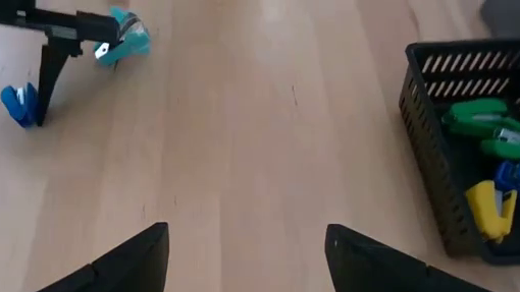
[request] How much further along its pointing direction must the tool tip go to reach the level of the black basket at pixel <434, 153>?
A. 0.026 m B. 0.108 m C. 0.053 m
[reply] B.
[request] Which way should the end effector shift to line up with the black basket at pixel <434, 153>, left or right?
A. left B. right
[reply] B.
